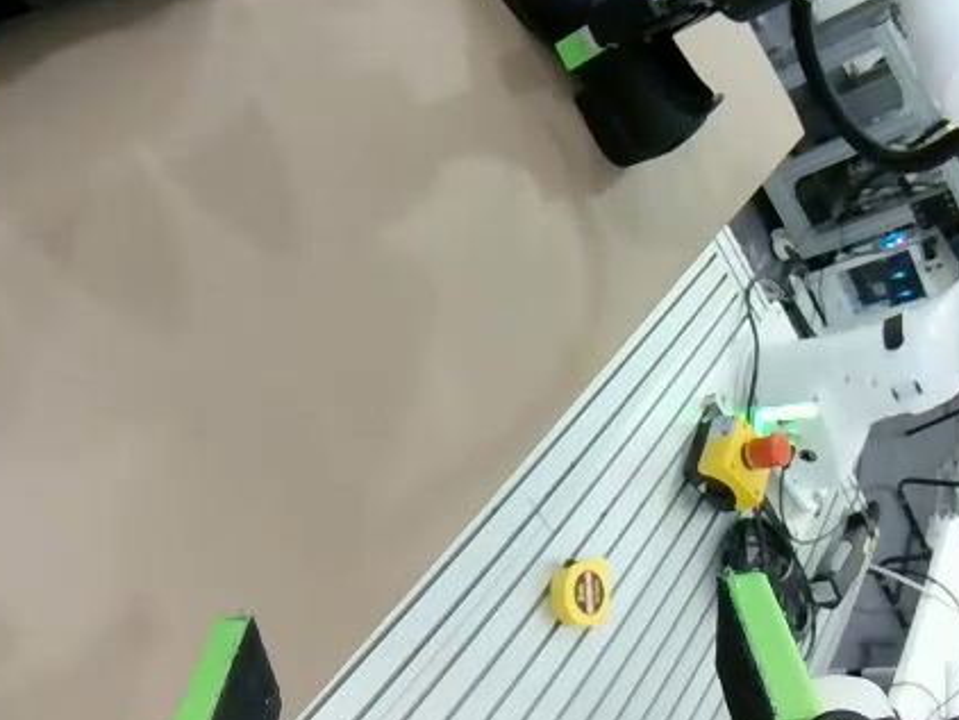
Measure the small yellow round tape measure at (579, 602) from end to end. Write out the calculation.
True span ≈ 6.0 cm
Endpoints: (579, 559), (579, 628)
Apparent span = 628 - 559 = 69 px
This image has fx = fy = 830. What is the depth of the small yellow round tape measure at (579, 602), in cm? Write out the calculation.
Distance = focal length × true span / apparent span = 830 × 6.0 / 69 = 72.2 cm
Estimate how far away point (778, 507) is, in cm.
95.0
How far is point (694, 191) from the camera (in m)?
0.751
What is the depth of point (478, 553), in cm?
67.1
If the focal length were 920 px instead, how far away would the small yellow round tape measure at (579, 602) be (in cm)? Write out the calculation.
Distance = focal length × true span / apparent span = 920 × 6.0 / 69 = 80.0 cm
